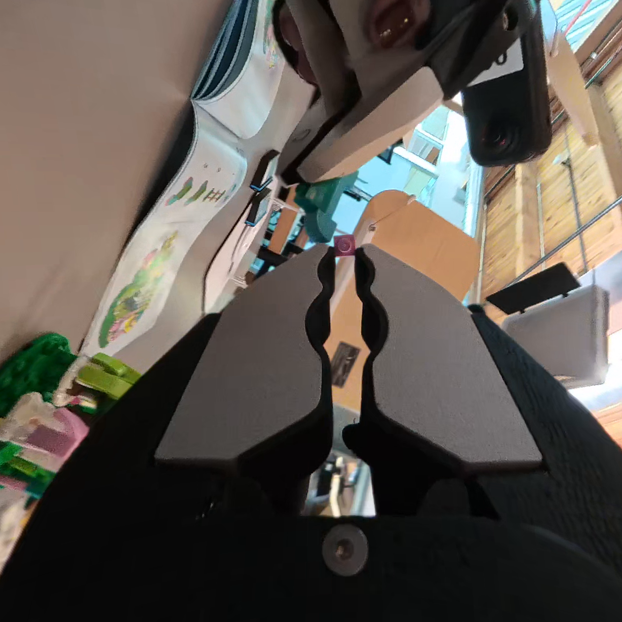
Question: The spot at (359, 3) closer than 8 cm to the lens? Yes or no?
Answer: no

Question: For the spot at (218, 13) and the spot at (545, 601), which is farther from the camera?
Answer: spot at (218, 13)

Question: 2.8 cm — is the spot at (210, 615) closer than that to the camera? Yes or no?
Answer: no

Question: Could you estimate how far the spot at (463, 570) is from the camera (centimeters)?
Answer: 5.0

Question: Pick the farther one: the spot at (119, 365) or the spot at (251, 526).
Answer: spot at (119, 365)

